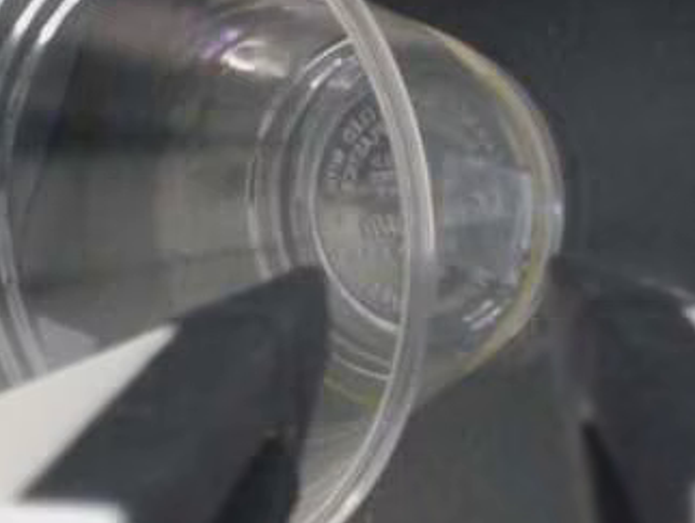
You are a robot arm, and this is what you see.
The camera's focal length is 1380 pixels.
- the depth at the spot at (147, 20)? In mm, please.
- Roughly 208mm.
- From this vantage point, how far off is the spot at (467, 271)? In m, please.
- Roughly 0.228m.
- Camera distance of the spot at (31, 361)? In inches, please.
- Roughly 8.2in.
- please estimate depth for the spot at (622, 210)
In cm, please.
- Roughly 21.2cm.
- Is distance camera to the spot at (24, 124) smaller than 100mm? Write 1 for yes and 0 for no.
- 0
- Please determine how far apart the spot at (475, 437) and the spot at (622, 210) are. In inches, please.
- Roughly 1.8in.
